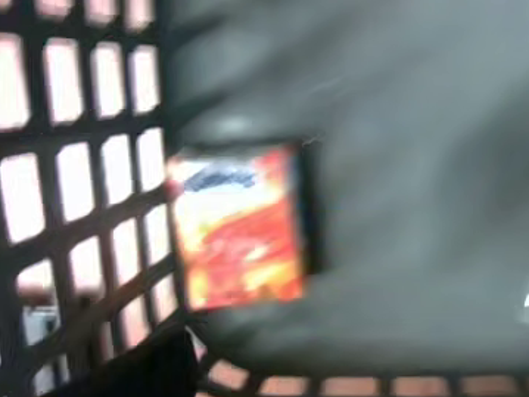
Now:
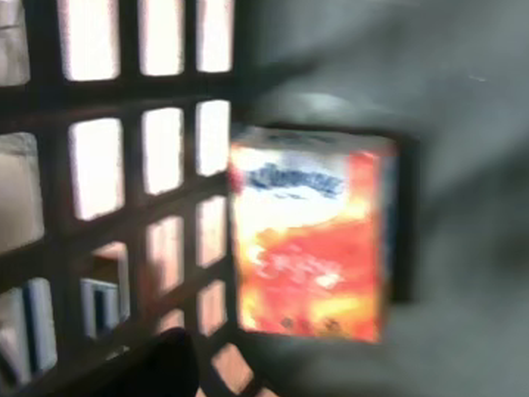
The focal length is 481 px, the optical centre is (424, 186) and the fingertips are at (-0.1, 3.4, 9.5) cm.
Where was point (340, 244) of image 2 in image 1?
[262, 224]
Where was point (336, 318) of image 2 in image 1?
[267, 283]
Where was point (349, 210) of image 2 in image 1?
[266, 196]
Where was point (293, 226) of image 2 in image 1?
[224, 216]
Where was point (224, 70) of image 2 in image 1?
[154, 106]
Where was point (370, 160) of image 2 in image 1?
[277, 156]
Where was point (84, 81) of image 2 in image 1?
[56, 124]
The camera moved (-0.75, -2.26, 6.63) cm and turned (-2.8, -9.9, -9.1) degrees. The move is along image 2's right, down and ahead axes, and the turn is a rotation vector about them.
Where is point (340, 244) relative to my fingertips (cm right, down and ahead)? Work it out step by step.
Same point in image 1: (262, 224)
Lens distortion: small
With the camera's turn undone = (262, 224) rotated by (2.8, 9.9, 9.1) degrees = (348, 181)
Disparity in y = 181 - 244 = -63 px
Pixels from centre = 181 - 186 = -5 px
Depth = (focal length * move down - pixels from centre * move ahead) / disparity = (481 * (-2.26) - (-5) * 6.63) / (-63) = (-1087.06 - (-33.15)) / (-63) = -1053.91 / (-63) = 16.7 cm
Right of the camera = (x - centre x) * depth / focal length = (340 - 424) * 16.7 / 481 = -2.9 cm
Down from the camera = (y - centre y) * depth / focal length = (244 - 186) * 16.7 / 481 = 2.0 cm
Offset = (right, down, depth) - fingertips = (-2.9, 2.0, 16.7) - (-0.1, 3.4, 9.5) = (-2.8, -1.4, 7.2) cm
Would closing now pinch that exact spot? no
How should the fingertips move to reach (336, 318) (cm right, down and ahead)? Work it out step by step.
Same point in image 1: (267, 283)
Lens distortion: small
With the camera's turn undone = (267, 283) rotated by (2.8, 9.9, 9.1) degrees = (345, 237)
Disparity in y = 237 - 318 = -81 px
Pixels from centre = 237 - 186 = 51 px
Depth = (focal length * move down - pixels from centre * move ahead) / disparity = (481 * (-2.26) - 51 * 6.63) / (-81) = (-1087.06 - 338.13) / (-81) = -1425.19 / (-81) = 17.6 cm
Right of the camera = (x - centre x) * depth / focal length = (336 - 424) * 17.6 / 481 = -3.2 cm
Down from the camera = (y - centre y) * depth / focal length = (318 - 186) * 17.6 / 481 = 4.8 cm
Offset = (right, down, depth) - fingertips = (-3.2, 4.8, 17.6) - (-0.1, 3.4, 9.5) = (-3.1, 1.4, 8.1) cm
Would closing now pinch that exact spot? no
